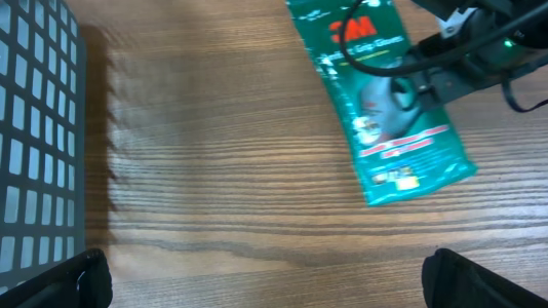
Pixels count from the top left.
the spot at (210, 10) z distance from camera: 443 mm
spatial distance the spot at (174, 214) to the spot at (227, 71): 186 mm
depth to the spot at (467, 217): 380 mm
camera range to the spot at (174, 214): 380 mm
